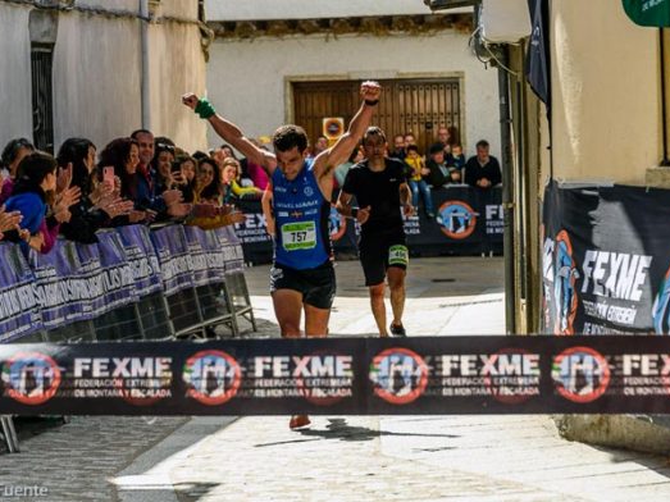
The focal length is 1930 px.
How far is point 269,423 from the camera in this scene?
1290 cm

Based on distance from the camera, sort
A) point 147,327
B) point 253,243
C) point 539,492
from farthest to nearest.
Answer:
1. point 253,243
2. point 147,327
3. point 539,492

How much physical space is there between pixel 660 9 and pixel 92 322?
5.55 meters

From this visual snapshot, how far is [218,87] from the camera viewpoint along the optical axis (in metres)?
42.9

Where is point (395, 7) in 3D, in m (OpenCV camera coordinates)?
(1.29, -5.23, 41.35)

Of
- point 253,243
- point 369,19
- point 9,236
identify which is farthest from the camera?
point 369,19

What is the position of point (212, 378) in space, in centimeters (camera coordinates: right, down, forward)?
(-48, 50, 760)

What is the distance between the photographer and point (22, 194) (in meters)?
12.7

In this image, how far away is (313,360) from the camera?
24.7 ft

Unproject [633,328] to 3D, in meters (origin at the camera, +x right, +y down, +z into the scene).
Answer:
(1.53, 0.40, 9.90)

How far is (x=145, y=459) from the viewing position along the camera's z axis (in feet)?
36.9

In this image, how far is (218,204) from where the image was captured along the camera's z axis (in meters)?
19.6

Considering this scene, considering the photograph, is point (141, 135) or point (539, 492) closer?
point (539, 492)

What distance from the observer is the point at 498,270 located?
93.4 ft

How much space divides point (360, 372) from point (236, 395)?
1.64 ft

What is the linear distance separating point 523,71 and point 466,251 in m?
17.7

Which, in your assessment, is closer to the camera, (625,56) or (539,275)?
(625,56)

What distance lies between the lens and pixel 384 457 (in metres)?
11.1

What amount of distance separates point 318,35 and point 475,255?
11.6 m

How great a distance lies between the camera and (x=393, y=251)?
1633 cm

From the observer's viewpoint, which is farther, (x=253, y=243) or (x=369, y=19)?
(x=369, y=19)

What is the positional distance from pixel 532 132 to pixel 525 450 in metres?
3.81

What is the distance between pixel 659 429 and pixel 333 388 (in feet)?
12.2
